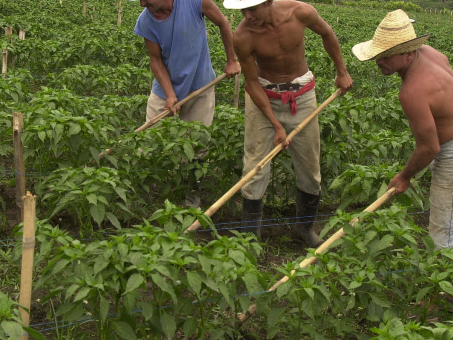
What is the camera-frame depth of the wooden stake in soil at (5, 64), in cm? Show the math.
Opposite edges: (5, 47), (4, 77)
True size across the line of sight ~ 36.7 cm
Size in pixels = sqrt((5 - 4)**2 + (77 - 47)**2) = 30 px
Focal length ~ 630 px
Distance = focal length * true size / size in pixels = 630 * 36.7 / 30 = 770.7 cm
